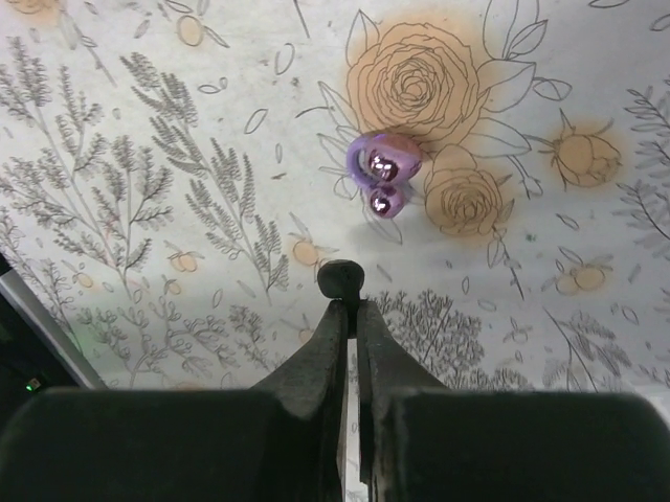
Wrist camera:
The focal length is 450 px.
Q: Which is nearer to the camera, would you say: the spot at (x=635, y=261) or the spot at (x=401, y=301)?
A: spot at (x=635, y=261)
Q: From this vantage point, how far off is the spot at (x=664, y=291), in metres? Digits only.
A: 0.149
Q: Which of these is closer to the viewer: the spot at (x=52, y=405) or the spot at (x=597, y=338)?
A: spot at (x=52, y=405)
